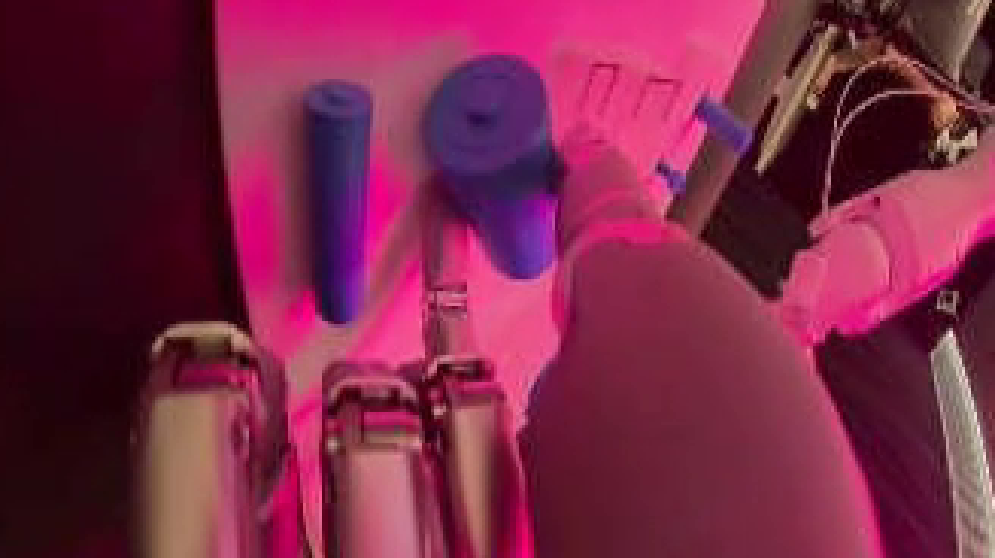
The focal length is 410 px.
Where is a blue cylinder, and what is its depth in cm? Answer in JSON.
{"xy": [335, 116], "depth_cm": 7.5}
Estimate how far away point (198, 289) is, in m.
0.082
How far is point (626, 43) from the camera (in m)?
0.160
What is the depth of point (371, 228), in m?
0.116
